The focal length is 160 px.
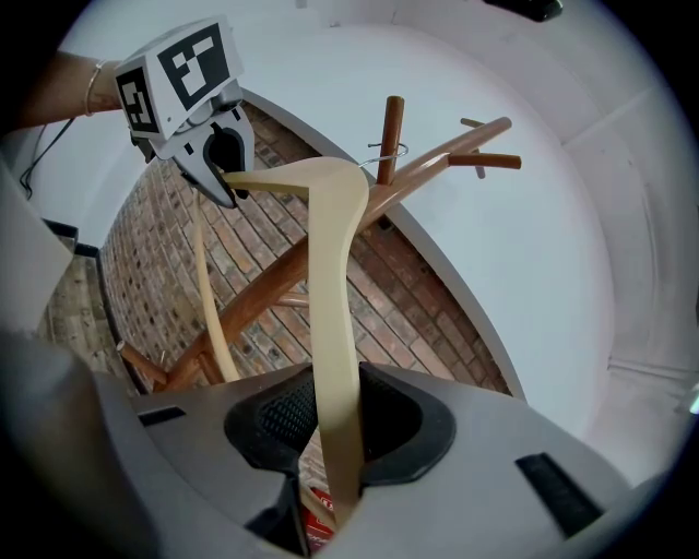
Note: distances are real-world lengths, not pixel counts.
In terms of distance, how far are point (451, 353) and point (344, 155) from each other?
0.658 meters

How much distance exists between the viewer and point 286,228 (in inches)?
18.45

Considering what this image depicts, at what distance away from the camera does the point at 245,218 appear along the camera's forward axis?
0.465 meters

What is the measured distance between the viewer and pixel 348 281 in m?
0.464

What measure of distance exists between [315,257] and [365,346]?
1.357 ft

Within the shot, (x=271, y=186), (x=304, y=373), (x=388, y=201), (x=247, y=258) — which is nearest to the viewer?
(x=304, y=373)

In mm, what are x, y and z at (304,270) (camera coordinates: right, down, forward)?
(-43, -9, 153)

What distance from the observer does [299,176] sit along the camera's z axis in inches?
4.90

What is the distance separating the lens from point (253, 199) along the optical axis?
47.0 centimetres

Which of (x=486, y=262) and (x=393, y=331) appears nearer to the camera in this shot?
(x=486, y=262)

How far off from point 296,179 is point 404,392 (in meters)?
0.163

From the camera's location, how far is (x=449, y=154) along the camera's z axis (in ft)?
0.518

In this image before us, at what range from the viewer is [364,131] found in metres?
0.348

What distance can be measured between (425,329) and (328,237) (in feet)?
1.530

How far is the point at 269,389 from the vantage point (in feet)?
0.214

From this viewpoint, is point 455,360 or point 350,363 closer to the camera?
point 350,363

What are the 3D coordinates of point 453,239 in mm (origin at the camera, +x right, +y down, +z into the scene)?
(238, -91, 336)
